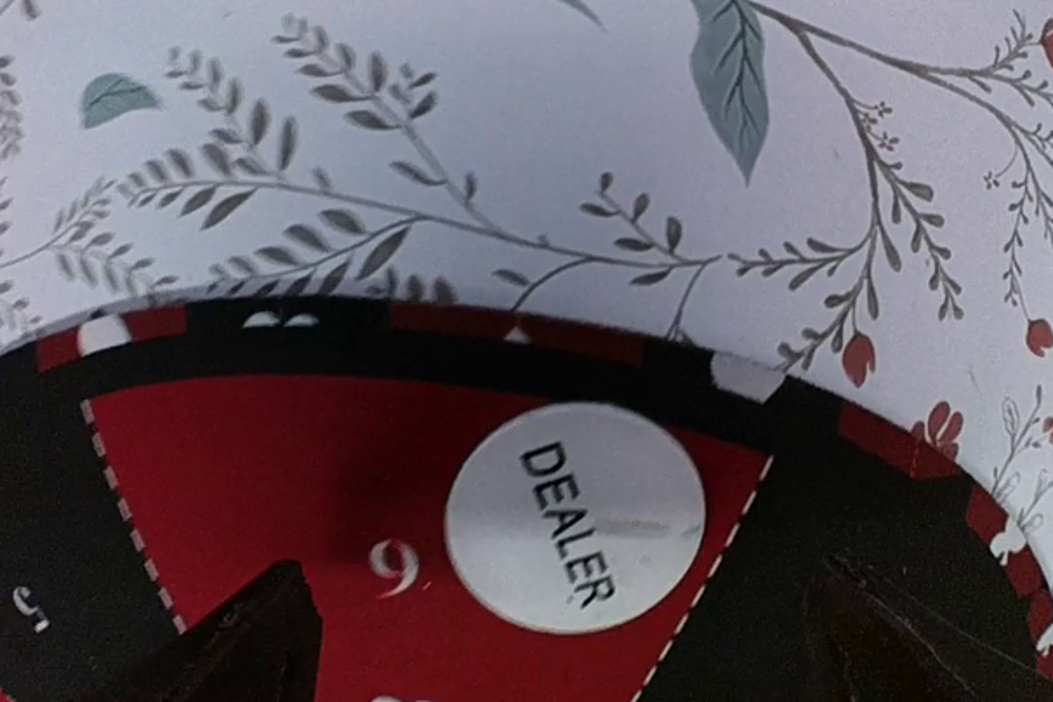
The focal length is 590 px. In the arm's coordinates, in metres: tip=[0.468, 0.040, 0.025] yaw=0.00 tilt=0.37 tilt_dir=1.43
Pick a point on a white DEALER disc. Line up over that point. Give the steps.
White DEALER disc: pixel (576, 509)
Spot straight below the gripper: (557, 567)
Error right in the image ≈ 0.004 m
Error up in the image ≈ 0.012 m
Image right, in the arm's axes = (cos(yaw), sin(yaw)) = (cos(0.00), sin(0.00)) = (1.000, 0.000)
Image up, in the arm's axes = (-sin(yaw), cos(yaw)) = (0.000, 1.000)
Move = error right * image right + error up * image up = 0.004 * (1.000, 0.000) + 0.012 * (0.000, 1.000) = (0.004, 0.012) m
Goal = tip + move = (0.468, 0.040) + (0.004, 0.012) = (0.472, 0.052) m
Distance to move = sqrt(0.004^2 + 0.012^2) = 0.013 m
Lined up to begin with (within 0.02 m)? 0.013 < 0.02, so yes
